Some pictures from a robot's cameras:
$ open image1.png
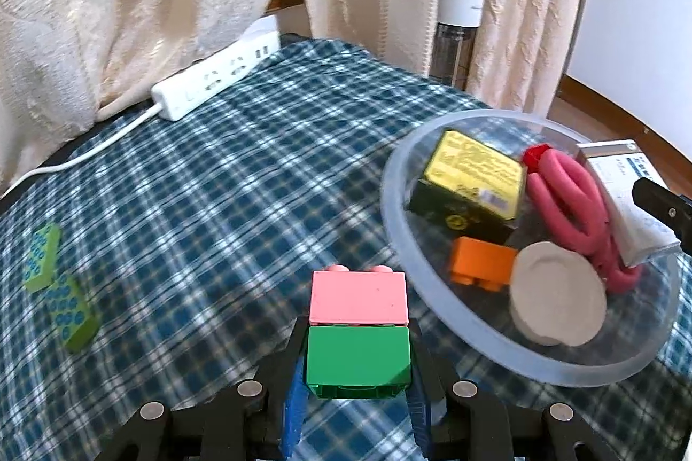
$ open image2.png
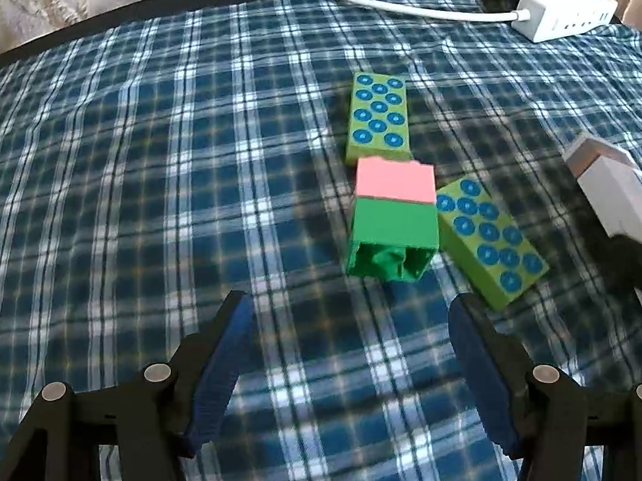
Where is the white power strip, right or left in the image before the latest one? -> left
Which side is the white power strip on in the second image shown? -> right
